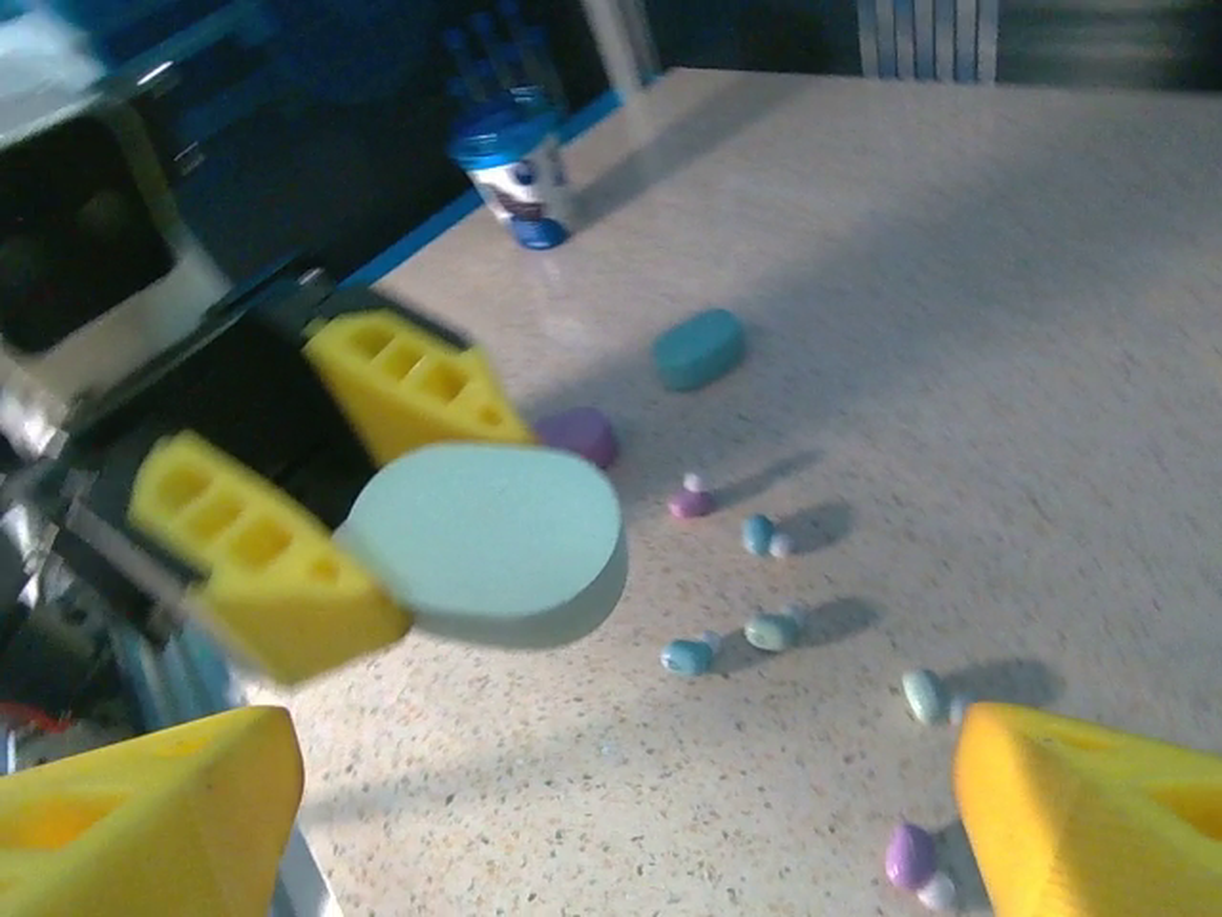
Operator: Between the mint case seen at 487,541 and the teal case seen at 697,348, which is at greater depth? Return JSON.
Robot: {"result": "teal case"}
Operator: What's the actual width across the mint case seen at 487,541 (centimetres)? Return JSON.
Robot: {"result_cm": 5.7}
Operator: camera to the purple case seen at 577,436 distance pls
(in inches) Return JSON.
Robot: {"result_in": 17.3}
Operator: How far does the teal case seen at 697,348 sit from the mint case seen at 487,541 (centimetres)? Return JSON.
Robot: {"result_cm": 32.7}
